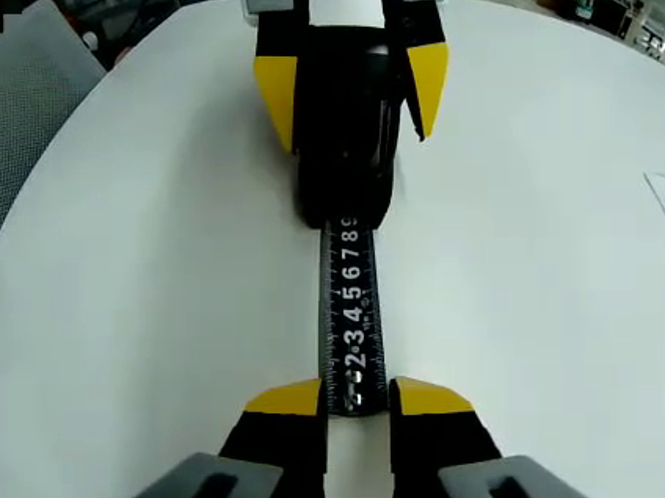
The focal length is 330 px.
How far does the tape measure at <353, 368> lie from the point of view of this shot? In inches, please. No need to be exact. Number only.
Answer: 5
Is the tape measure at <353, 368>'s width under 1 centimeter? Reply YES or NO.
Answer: NO
